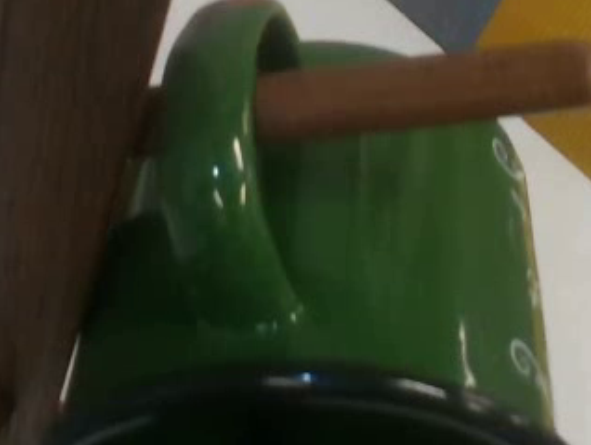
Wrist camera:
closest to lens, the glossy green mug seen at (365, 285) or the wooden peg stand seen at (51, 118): wooden peg stand
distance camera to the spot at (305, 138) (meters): 0.15
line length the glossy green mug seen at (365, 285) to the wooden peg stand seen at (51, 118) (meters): 0.05
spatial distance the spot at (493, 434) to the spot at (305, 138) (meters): 0.05
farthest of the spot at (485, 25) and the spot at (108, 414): spot at (485, 25)
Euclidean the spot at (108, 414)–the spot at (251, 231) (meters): 0.03
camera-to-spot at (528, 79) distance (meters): 0.13
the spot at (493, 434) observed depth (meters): 0.15
